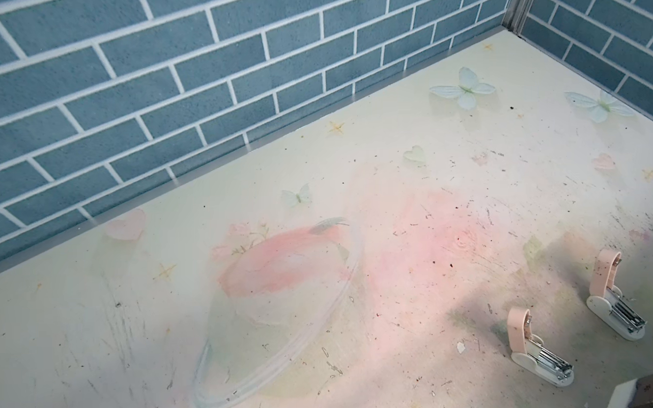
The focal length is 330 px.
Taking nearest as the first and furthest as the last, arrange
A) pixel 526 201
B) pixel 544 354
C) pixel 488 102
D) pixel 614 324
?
pixel 544 354
pixel 614 324
pixel 526 201
pixel 488 102

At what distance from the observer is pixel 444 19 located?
2.200ft

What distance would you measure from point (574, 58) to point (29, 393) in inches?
39.27

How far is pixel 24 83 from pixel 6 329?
0.833 ft

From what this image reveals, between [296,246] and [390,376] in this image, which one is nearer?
[390,376]

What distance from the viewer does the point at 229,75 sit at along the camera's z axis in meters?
0.50

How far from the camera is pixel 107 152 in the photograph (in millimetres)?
472

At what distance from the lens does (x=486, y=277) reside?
39.3 centimetres

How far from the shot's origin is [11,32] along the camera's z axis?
1.200 feet

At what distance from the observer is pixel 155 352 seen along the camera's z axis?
36.3 cm

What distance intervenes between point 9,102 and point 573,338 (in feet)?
2.15

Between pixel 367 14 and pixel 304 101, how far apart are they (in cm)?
15.6

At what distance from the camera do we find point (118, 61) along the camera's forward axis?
0.42 meters

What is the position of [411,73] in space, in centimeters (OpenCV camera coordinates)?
(16.8, -22.8, 67.9)

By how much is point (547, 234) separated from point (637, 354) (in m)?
0.16

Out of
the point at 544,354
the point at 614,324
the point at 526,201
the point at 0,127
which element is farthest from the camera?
the point at 526,201

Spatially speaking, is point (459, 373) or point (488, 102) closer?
point (459, 373)

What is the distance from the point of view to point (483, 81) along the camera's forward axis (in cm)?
62.8

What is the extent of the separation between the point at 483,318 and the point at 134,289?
0.42 m

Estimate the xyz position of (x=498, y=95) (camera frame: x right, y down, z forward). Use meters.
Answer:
(0.309, -0.175, 0.604)

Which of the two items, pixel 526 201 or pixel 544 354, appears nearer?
pixel 544 354

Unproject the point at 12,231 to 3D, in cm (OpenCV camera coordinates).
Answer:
(-40.1, 3.7, 46.2)

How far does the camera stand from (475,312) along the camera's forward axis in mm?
366
